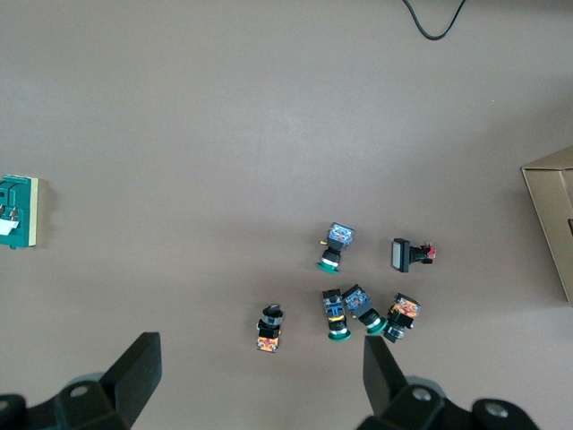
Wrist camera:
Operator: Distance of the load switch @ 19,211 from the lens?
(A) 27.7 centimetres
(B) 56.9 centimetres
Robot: B
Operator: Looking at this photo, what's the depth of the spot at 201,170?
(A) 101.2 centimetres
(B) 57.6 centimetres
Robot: B
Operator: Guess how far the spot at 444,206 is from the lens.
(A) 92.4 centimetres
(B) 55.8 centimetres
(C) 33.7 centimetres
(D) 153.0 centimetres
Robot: B
